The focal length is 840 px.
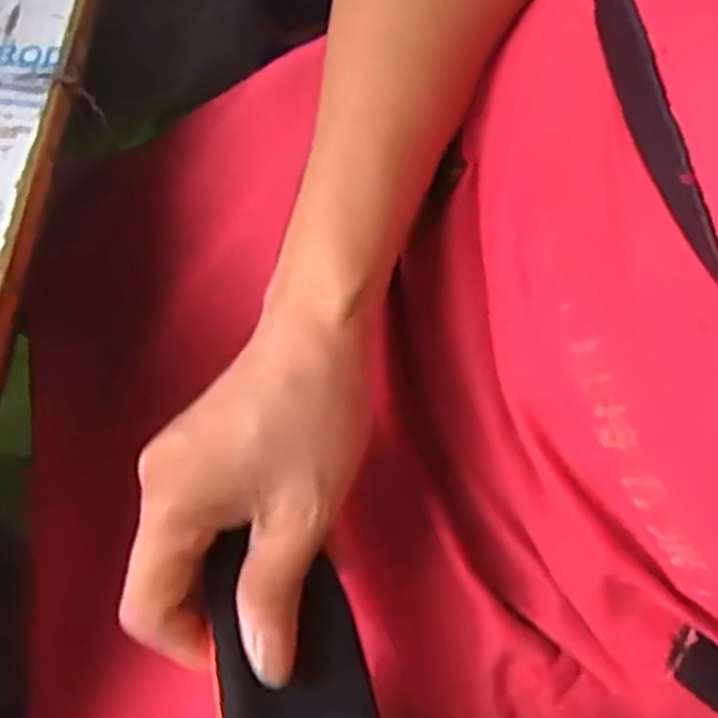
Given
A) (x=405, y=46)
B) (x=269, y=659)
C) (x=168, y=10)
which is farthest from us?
(x=168, y=10)

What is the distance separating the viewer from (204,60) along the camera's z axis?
83.9cm

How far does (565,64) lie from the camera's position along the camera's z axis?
0.29 meters

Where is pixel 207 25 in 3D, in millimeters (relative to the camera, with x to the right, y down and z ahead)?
(-153, -336, 814)

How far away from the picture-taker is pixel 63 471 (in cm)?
54.4

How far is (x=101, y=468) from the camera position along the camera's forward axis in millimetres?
532

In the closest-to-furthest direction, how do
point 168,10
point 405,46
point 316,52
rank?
1. point 405,46
2. point 316,52
3. point 168,10

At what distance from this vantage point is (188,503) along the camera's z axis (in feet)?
0.91

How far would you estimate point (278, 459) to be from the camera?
283 millimetres

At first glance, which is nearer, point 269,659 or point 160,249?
point 269,659

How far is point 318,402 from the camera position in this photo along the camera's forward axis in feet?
0.93

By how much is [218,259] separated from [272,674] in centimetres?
26.8

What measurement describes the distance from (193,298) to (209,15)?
437 millimetres

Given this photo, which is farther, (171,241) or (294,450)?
(171,241)

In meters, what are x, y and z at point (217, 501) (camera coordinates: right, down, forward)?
(-0.048, 0.047, 0.280)

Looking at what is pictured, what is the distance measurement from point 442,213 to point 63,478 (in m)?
0.33

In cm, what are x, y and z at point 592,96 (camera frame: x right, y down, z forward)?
(7.5, -8.5, 27.2)

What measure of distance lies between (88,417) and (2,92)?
213 millimetres

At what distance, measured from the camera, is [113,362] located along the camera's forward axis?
0.53 m

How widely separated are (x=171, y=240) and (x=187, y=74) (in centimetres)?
41.3

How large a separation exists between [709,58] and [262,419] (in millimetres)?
168

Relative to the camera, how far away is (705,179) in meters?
0.20
